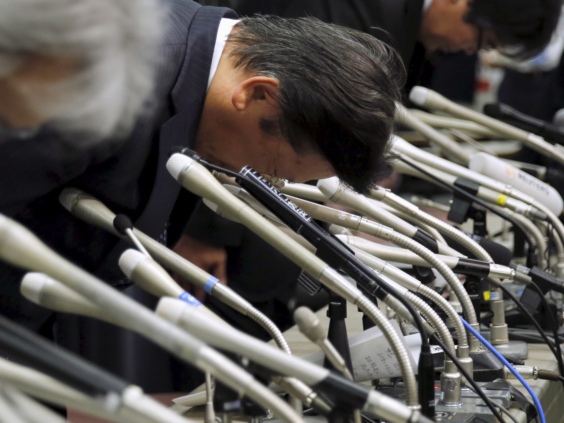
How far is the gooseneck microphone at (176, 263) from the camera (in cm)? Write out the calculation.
Opposite edges: (61, 191), (282, 334)
Real size across the line of sight: about 25.6 cm
Size in pixels = sqrt((282 - 61)^2 + (334 - 191)^2) = 263 px
Focal length: about 2070 px
Distance from the camera = focal length * real size / size in pixels = 2070 * 25.6 / 263 = 201.5 cm
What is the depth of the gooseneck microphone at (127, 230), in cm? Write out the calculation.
Opposite edges: (116, 215), (149, 257)
Real size across the line of sight: about 5.0 cm
Size in pixels = sqrt((149 - 116)^2 + (257 - 215)^2) = 53 px
Distance from the camera = focal length * real size / size in pixels = 2070 * 5.0 / 53 = 195.3 cm
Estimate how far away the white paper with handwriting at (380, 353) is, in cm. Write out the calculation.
Opposite edges: (349, 350), (420, 350)
Real size across the line of sight: about 7.0 cm
Size in pixels = 420 - 349 = 71 px
Distance from the camera = focal length * real size / size in pixels = 2070 * 7.0 / 71 = 204.1 cm
